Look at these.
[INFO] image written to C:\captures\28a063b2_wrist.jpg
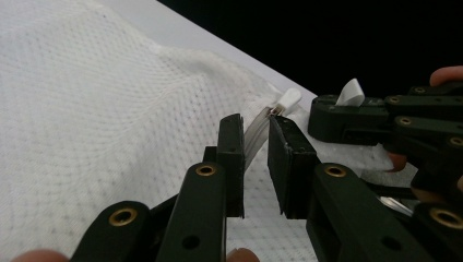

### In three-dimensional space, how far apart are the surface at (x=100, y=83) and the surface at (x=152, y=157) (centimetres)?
approximately 7.8cm

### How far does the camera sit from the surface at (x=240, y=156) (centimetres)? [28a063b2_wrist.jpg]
approximately 7.9cm

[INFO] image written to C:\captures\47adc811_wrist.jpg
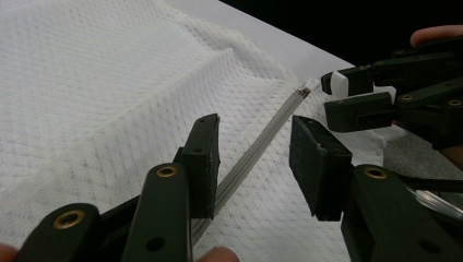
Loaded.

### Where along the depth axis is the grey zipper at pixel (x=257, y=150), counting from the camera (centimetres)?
approximately 15.7cm

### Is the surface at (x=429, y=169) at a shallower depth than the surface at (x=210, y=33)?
no

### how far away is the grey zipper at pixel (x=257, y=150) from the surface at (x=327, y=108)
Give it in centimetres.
approximately 5.8cm

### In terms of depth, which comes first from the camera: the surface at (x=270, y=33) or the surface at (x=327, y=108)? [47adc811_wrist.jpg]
the surface at (x=327, y=108)

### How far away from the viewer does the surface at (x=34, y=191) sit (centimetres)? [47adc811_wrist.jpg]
approximately 11.0cm

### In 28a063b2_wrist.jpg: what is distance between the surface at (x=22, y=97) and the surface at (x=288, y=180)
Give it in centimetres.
approximately 18.0cm

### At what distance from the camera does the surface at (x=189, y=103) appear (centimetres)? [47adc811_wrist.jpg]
approximately 16.9cm

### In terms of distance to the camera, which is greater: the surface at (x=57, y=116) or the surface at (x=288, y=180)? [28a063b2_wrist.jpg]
the surface at (x=57, y=116)

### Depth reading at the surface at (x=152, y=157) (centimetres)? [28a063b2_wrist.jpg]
approximately 15.8cm

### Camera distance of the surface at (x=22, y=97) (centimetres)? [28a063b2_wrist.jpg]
approximately 15.6cm

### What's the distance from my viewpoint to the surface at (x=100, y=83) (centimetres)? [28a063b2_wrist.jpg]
approximately 18.4cm

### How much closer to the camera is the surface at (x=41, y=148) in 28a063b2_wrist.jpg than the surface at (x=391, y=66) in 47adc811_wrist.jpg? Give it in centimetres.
4.2cm

